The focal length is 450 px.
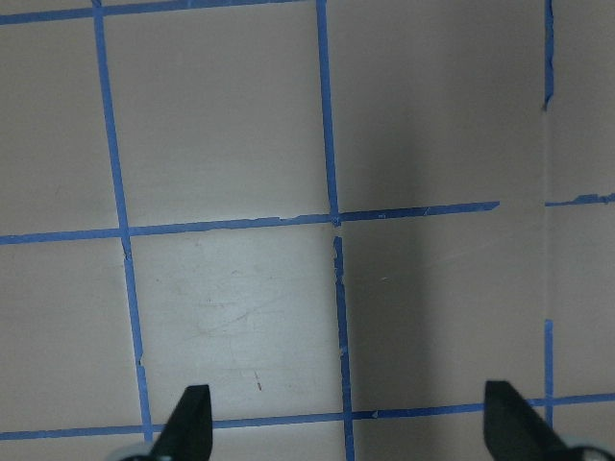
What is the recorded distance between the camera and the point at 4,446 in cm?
54.0

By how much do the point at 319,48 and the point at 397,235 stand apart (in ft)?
0.732

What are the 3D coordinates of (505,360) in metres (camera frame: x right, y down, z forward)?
(0.231, 0.151, 0.525)

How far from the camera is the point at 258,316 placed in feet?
1.704

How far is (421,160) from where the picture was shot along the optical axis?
1.630 feet

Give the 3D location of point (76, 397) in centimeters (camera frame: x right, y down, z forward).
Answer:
(-28.0, 19.7, 53.2)

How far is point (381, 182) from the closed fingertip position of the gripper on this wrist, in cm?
36.4

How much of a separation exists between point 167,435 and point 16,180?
49.8cm

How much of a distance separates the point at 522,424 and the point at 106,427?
0.548 metres

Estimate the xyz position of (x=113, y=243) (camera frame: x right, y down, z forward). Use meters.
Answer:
(-0.224, 0.013, 0.509)

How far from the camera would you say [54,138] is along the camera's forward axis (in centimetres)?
49.5

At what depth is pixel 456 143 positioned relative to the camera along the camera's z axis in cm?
49.4

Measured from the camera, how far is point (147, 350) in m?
0.525

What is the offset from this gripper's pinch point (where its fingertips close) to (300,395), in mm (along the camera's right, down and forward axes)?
(-24, 137, 371)

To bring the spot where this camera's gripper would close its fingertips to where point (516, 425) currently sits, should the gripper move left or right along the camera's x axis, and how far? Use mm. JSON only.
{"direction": "right", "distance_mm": 44}

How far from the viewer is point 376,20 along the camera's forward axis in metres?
0.478

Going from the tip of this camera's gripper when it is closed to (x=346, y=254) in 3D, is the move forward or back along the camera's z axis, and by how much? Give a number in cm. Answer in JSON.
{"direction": "forward", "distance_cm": 35.0}

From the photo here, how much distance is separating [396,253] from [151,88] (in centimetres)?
32.8

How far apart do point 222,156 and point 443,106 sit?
25.0 cm

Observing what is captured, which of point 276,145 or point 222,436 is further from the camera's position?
point 222,436

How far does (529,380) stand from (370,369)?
19.0 cm

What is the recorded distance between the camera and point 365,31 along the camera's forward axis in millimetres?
480

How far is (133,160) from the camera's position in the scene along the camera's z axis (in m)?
0.498
